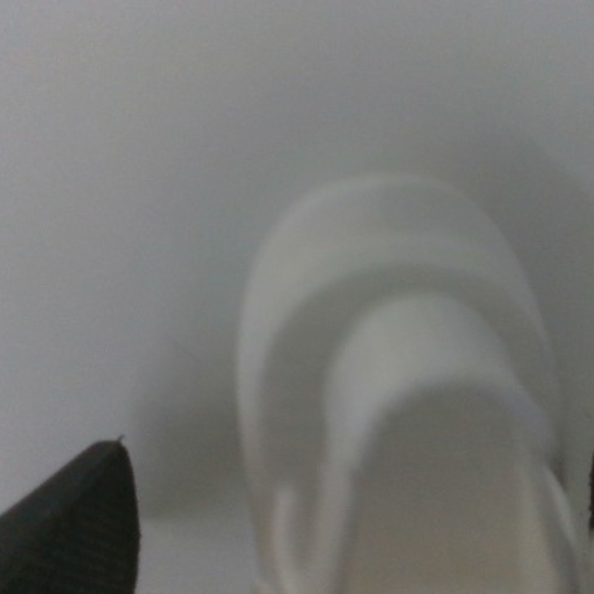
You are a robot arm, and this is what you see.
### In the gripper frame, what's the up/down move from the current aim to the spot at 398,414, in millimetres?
Up by 9 millimetres.

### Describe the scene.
A blurry close-up shows a smooth white object with a rounded end and a raised middle part, possibly a hook or handle. It is against a plain pale grey-white surface. Dark gripper parts show at the left and right edges.

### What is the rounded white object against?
A plain pale surface

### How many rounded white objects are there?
There is one rounded white object.

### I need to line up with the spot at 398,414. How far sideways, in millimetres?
Right by 4 millimetres.

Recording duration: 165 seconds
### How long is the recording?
165 seconds

